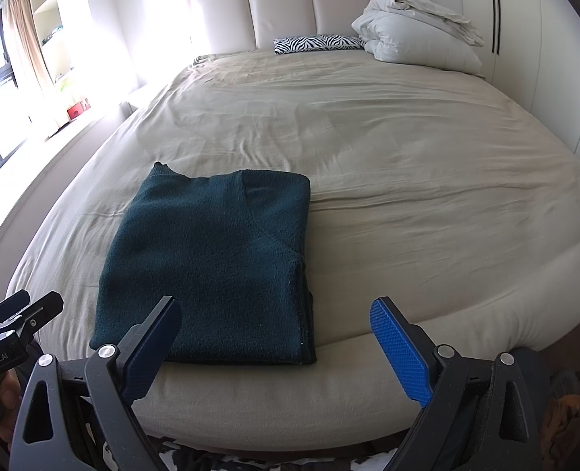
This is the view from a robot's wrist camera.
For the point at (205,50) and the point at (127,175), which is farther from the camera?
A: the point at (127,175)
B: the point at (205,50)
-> B
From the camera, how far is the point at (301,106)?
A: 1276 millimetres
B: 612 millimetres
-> B
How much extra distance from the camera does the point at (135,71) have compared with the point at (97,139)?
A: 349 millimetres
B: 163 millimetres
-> A
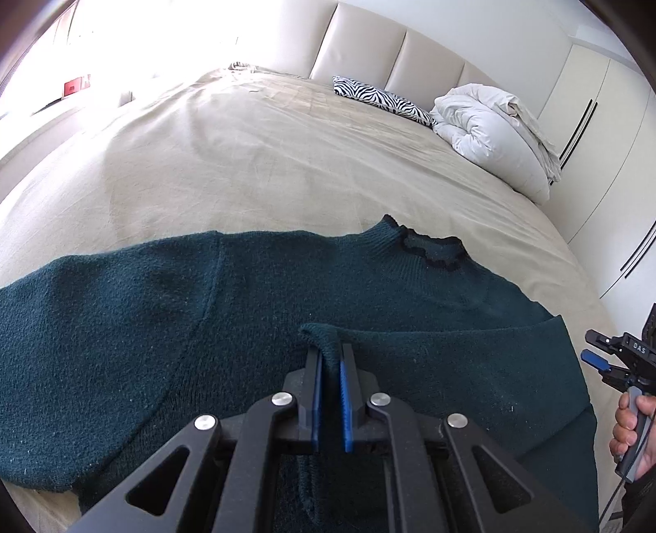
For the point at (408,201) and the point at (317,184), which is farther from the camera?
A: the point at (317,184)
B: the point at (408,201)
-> B
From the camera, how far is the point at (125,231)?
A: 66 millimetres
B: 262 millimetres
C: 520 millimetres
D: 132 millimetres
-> D
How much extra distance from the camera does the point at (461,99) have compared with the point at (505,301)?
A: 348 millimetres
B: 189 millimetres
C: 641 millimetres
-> C
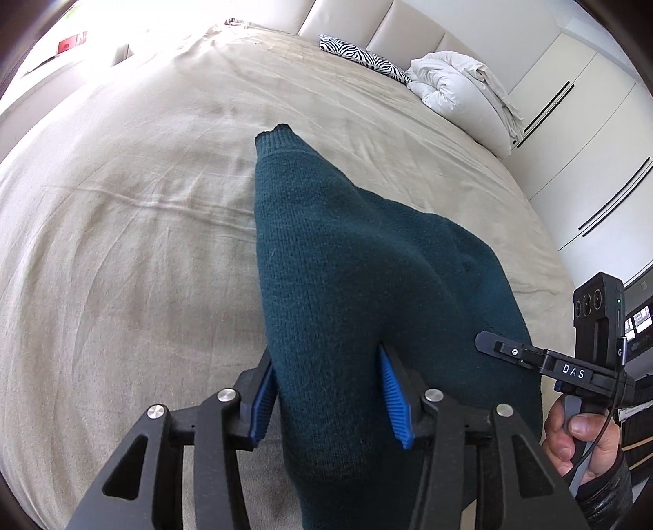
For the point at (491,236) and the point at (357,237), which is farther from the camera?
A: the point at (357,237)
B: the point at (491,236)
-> B
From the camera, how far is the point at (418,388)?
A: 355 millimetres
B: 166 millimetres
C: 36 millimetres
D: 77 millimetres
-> D
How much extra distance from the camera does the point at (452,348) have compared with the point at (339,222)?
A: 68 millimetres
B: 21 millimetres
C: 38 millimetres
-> B
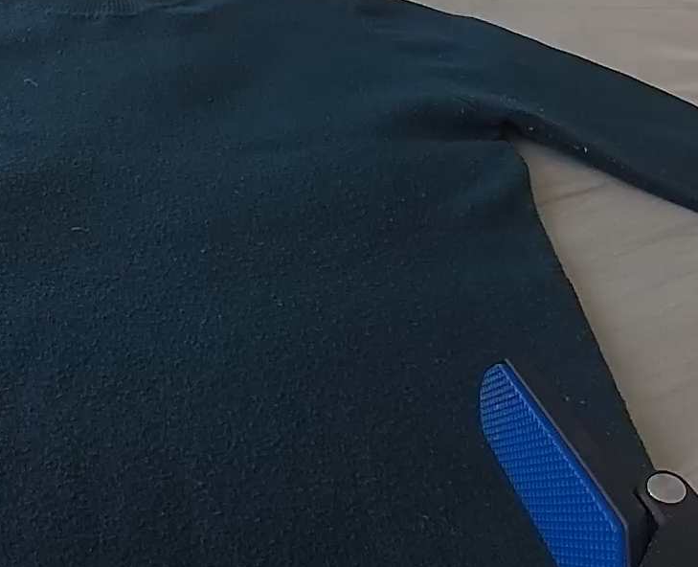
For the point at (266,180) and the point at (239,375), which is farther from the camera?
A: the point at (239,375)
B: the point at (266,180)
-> B
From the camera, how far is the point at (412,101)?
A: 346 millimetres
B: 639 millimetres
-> A
